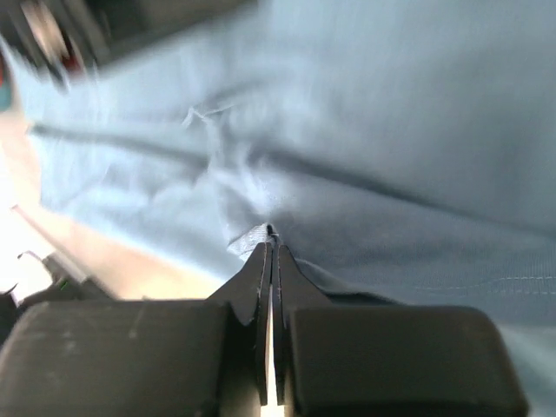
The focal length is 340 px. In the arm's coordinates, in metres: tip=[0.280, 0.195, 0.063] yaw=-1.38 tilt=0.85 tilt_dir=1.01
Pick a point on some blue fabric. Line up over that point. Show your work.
Blue fabric: pixel (380, 129)
Where the gripper would land: (327, 221)
Gap right in the image ~ 0.024 m
Gap up in the image ~ 0.049 m
Image right, in the arm's axes = (cos(yaw), sin(yaw)) = (cos(-1.38), sin(-1.38)) = (0.190, -0.982)
Image up, in the arm's axes = (-sin(yaw), cos(yaw)) = (0.982, 0.190)
Move = gap right * image right + gap up * image up = 0.024 * (0.190, -0.982) + 0.049 * (0.982, 0.190) = (0.053, -0.014) m
New position = tip + move = (0.280, 0.195) + (0.053, -0.014) = (0.333, 0.181) m
Length of the move = sqrt(0.053**2 + (-0.014)**2) = 0.055 m
Lined up to begin with (within 0.02 m)? 0.055 >= 0.02, so no
